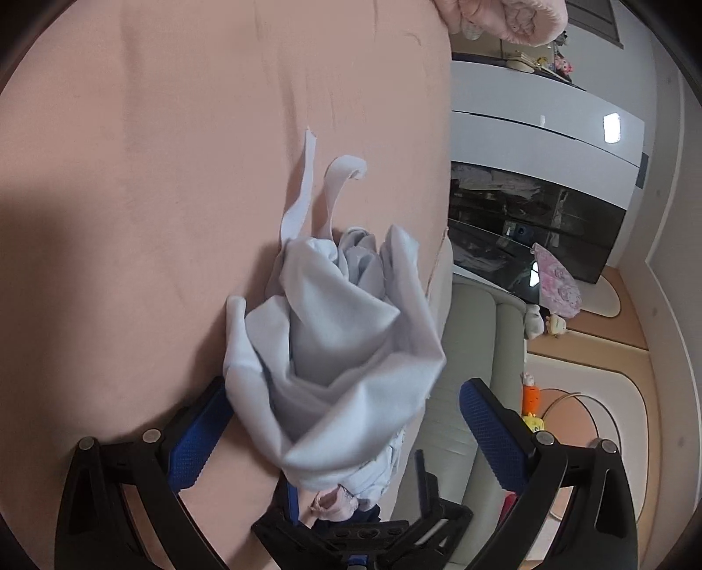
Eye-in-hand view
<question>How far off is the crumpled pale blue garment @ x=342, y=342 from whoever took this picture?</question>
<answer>10.1 cm</answer>
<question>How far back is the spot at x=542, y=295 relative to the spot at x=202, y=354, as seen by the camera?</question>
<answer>138.3 cm</answer>
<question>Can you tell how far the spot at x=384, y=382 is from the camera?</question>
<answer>8.6 cm</answer>
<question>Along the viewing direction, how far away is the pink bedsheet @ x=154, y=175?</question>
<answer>6.1 cm</answer>
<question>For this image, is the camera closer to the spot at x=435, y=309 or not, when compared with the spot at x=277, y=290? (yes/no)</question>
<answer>No</answer>
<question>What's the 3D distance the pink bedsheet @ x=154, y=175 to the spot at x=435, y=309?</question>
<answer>99.5 cm</answer>
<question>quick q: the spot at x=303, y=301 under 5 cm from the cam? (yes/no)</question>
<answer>No</answer>
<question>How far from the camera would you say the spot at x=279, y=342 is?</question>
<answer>9.9 cm</answer>
